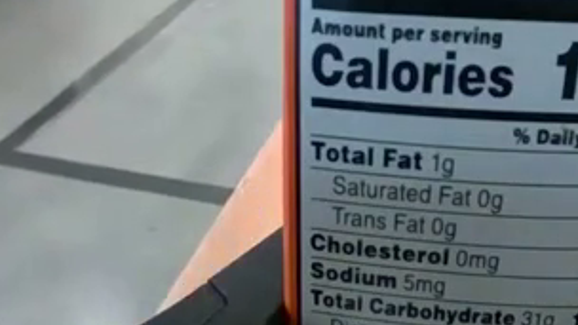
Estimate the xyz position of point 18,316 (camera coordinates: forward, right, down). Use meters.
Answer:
(1.488, -0.591, 0.339)

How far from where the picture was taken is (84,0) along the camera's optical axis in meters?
2.973

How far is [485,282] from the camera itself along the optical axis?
0.063 m

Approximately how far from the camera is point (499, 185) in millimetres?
59

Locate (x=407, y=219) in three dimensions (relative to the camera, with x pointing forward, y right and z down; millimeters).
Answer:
(62, 12, 6)

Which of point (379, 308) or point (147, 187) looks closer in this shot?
point (379, 308)

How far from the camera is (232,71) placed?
2.350 m

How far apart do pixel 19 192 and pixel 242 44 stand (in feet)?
3.465

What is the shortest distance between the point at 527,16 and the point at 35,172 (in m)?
2.011

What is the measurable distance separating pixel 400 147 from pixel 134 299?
151.5 cm

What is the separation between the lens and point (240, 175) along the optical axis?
183.9cm

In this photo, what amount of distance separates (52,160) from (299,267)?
2.014 meters

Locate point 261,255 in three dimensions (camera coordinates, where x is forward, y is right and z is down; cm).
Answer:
(8.5, -0.3, 1.2)

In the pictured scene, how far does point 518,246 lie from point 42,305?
1585 millimetres

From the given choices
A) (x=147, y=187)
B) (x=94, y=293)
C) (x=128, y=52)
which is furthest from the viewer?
(x=128, y=52)

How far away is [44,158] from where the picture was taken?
197.0 centimetres

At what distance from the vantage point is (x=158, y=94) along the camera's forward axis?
88.28 inches

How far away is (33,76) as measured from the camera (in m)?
2.390

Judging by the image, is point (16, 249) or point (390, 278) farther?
point (16, 249)

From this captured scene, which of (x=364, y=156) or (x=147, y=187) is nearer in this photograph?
(x=364, y=156)

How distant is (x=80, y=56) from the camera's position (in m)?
2.519

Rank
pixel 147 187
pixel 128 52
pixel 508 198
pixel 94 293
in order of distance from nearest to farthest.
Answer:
pixel 508 198 → pixel 94 293 → pixel 147 187 → pixel 128 52
